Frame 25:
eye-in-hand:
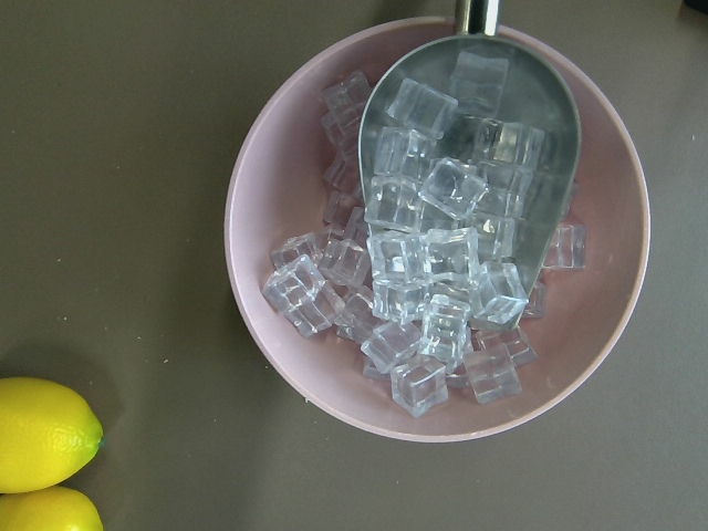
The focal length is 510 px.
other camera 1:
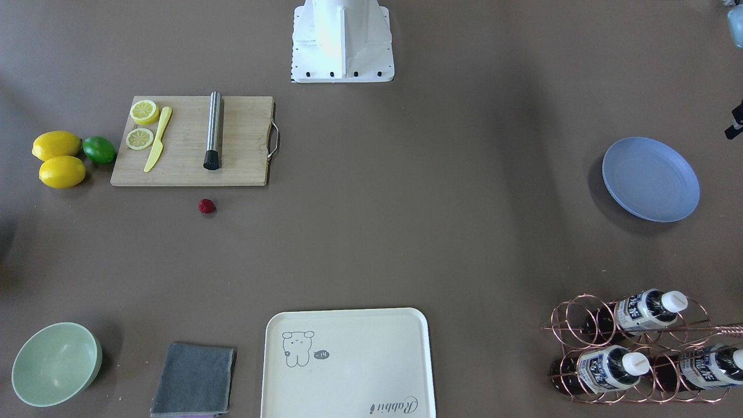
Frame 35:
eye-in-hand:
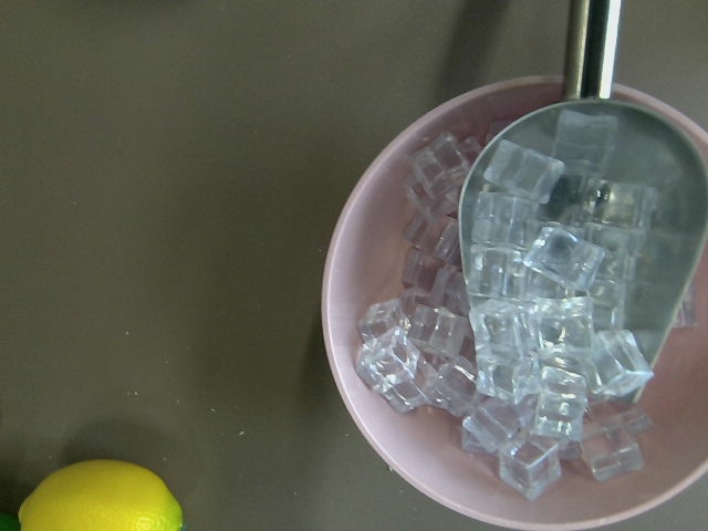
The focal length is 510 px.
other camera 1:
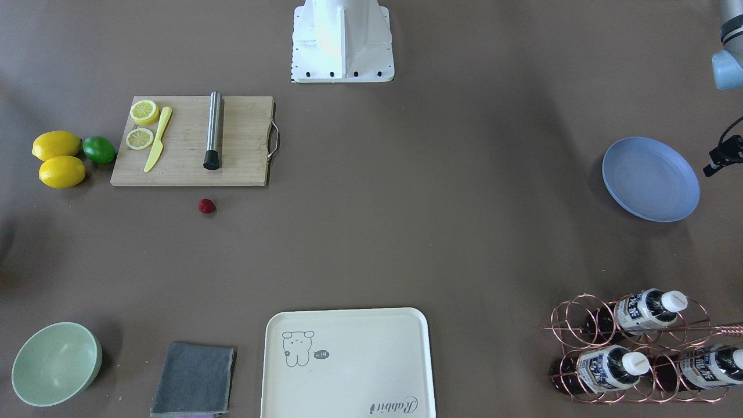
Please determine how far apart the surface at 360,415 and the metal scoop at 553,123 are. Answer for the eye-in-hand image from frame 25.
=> Straight line: 17 centimeters.
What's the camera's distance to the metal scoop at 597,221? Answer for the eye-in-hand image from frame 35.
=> Looks like 23 centimeters.
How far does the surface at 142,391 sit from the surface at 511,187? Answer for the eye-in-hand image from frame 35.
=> I'd say 26 centimeters.
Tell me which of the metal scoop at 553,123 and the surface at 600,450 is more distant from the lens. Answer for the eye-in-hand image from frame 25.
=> The surface at 600,450 sits farther back.
